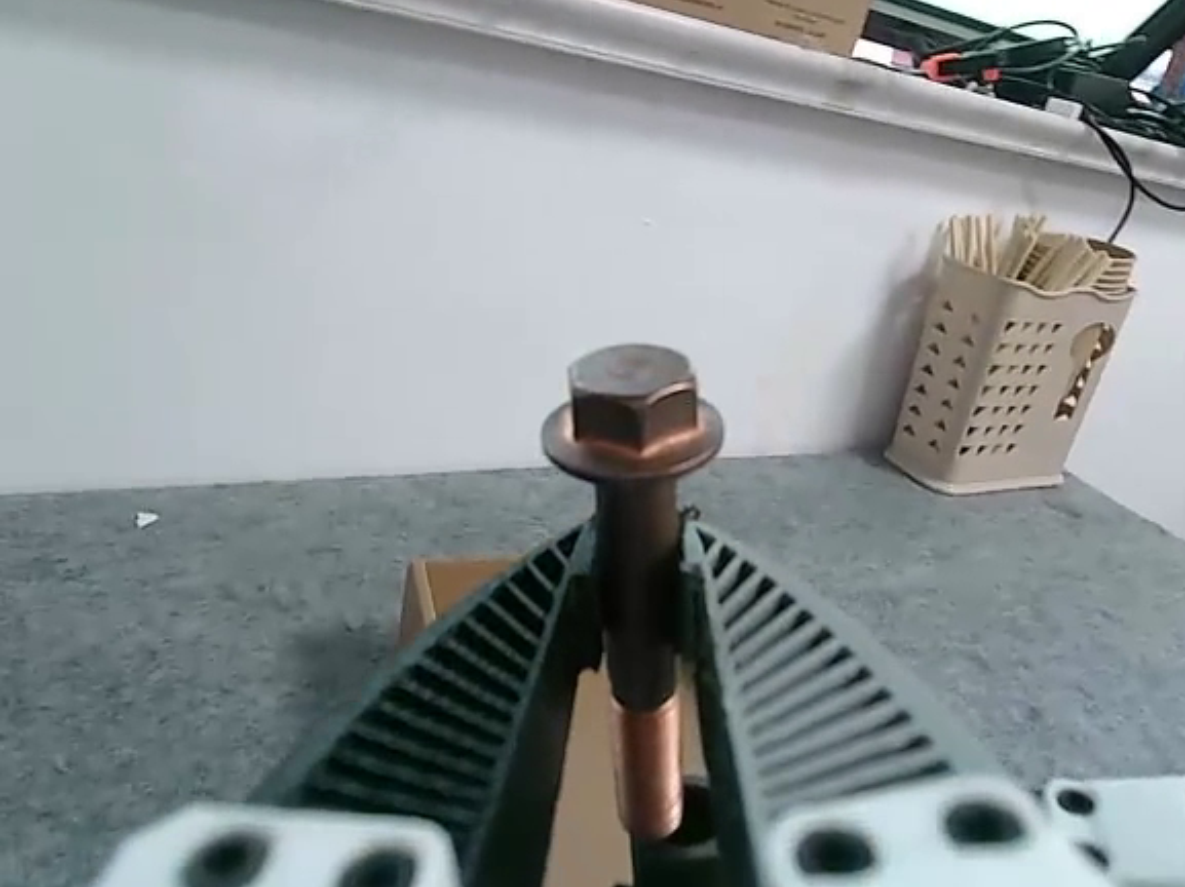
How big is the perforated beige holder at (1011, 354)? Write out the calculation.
Real size ≈ 16.7 cm
Edges: (976, 491), (1034, 287)
Apparent size = √((1034 − 976)² + (491 − 287)²) = 212 px
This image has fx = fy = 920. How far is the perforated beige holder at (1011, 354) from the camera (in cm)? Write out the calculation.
Distance = focal length × real size / apparent size = 920 × 16.7 / 212 = 72.5 cm
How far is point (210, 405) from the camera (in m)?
0.476
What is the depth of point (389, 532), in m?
0.474
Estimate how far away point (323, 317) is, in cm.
49.0
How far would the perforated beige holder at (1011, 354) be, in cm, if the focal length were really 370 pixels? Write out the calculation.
Distance = focal length × real size / apparent size = 370 × 16.7 / 212 = 29.1 cm
